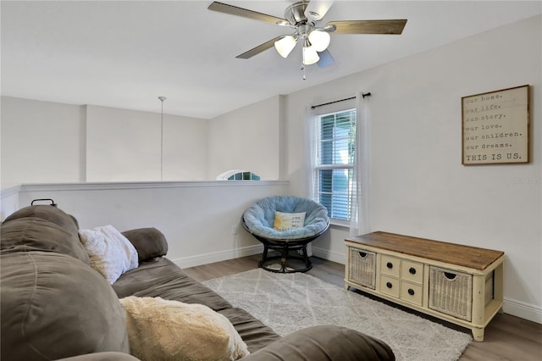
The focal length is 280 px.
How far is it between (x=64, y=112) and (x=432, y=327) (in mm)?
5860

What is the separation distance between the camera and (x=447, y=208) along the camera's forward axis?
8.89 feet

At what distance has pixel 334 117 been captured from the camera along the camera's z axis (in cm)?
381

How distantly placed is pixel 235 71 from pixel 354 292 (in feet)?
9.11

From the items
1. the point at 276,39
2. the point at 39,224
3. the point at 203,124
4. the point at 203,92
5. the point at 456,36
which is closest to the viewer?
the point at 39,224

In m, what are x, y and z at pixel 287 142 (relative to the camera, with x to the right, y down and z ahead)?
(0.26, -0.59, 4.43)

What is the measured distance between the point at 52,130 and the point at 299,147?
408 cm

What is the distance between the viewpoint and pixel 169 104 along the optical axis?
16.7 feet

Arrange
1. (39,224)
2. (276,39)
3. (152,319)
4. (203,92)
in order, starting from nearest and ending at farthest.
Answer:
(152,319), (39,224), (276,39), (203,92)

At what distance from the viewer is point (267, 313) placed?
2307mm

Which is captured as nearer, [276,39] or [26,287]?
[26,287]

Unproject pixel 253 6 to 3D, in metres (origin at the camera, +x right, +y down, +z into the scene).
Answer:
(-0.13, -1.27, 2.07)

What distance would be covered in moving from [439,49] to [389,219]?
177cm

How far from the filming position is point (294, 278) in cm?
308

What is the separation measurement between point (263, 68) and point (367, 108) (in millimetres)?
1308

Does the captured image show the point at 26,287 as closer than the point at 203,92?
Yes

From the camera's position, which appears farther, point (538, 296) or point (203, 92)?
point (203, 92)

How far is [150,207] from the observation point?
328 cm

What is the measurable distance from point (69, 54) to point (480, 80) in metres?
3.96

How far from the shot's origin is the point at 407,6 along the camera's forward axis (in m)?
2.08

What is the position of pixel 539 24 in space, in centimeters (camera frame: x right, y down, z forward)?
(207, -120, 220)

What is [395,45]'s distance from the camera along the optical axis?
107 inches

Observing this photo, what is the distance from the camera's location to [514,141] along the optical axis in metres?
2.30
